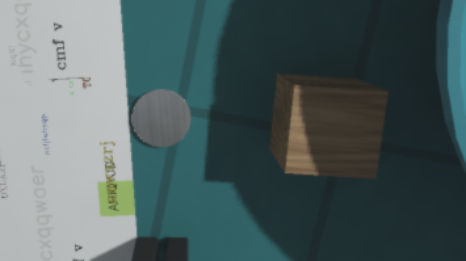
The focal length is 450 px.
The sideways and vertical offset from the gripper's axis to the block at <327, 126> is 5.2 cm right and 5.2 cm up.
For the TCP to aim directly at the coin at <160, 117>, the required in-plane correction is 0.0 cm left and 4.9 cm up.
